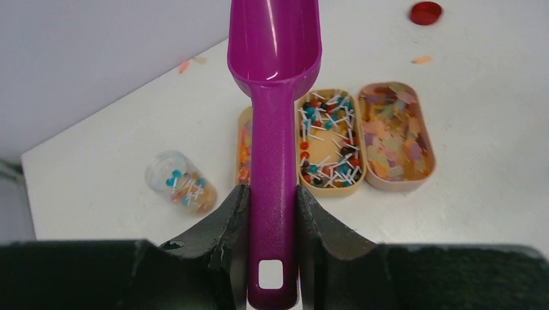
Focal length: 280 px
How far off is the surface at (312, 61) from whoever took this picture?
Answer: 0.172 m.
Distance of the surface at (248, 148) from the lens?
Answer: 0.484 m.
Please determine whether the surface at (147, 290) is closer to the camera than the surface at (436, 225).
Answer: Yes.
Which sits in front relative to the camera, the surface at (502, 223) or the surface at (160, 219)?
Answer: The surface at (502, 223).
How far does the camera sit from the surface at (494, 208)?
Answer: 0.408 m.
